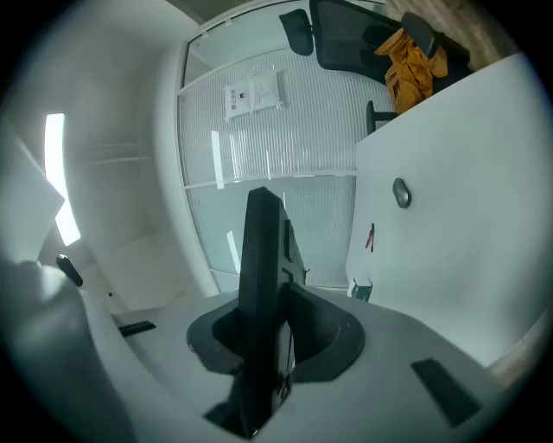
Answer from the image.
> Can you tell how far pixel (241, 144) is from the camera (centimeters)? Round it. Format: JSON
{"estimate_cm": 93}
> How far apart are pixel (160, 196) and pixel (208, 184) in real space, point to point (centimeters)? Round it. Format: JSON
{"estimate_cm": 104}
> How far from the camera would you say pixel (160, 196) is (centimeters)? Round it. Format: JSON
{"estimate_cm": 146}
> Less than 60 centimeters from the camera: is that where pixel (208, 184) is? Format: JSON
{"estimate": false}
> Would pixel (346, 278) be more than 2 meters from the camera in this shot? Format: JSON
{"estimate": false}
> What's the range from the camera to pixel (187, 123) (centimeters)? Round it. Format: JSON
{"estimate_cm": 98}
